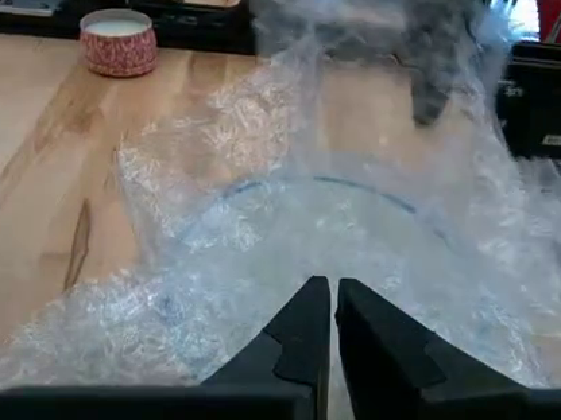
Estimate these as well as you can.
Question: Which is nearer to the camera, would you say: the spot at (33, 160) or the spot at (294, 303)?
Answer: The spot at (294, 303)

Question: Give the depth of the spot at (139, 15) relative to the camera.
Answer: 31.5 cm

Question: How far apart are the spot at (18, 280) and the spot at (0, 287) in real space, point to point?
Answer: 0.7 cm

